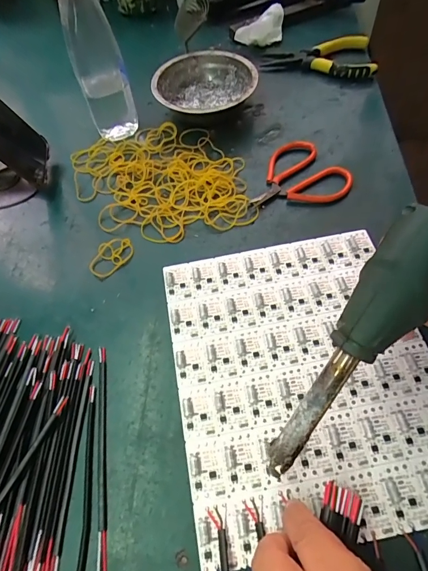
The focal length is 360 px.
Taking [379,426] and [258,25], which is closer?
[379,426]

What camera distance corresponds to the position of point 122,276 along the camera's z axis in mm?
348

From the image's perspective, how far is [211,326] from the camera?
31.5 centimetres

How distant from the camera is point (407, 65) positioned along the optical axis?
0.68m

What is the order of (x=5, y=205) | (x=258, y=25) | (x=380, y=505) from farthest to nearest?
(x=258, y=25) > (x=5, y=205) > (x=380, y=505)

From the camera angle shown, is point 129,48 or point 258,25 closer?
point 258,25

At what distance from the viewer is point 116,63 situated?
392 mm

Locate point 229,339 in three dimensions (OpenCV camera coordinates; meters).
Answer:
(0.013, 0.046, 0.308)

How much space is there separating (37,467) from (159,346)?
0.12m

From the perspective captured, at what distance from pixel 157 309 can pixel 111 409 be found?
0.09m

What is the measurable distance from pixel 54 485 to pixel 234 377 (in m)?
0.15

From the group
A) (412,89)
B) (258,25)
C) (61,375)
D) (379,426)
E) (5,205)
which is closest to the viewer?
(379,426)

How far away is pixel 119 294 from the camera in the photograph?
0.34 m

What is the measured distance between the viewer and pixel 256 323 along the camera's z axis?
314mm

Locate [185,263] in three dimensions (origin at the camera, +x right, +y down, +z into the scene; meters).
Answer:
(-0.028, -0.022, 0.350)

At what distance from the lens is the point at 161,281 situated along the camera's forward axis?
1.115 feet

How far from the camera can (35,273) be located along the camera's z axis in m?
0.35

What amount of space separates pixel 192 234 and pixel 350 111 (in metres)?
0.26

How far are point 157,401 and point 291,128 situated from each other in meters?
0.34

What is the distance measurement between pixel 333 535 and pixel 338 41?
0.53m

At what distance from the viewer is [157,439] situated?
0.27m

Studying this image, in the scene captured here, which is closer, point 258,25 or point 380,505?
point 380,505

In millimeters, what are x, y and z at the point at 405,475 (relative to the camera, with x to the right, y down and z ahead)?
(132, 131, 247)
